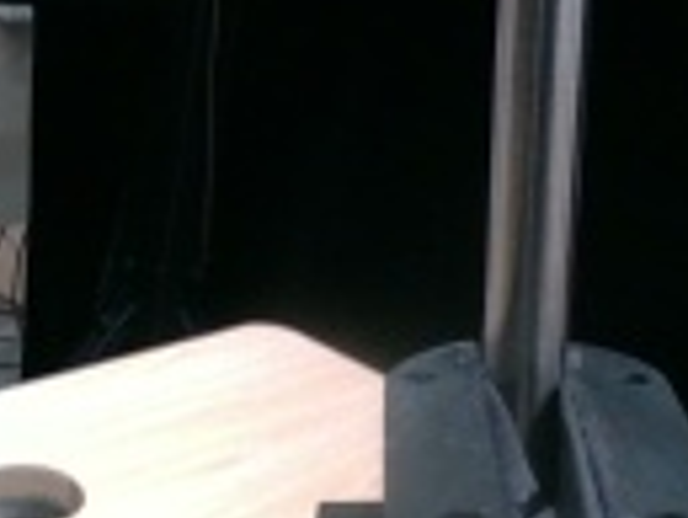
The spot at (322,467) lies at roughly 0.56 m from the camera.
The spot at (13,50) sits 1.78 m from the camera.
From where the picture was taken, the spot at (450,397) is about 0.10 m away.
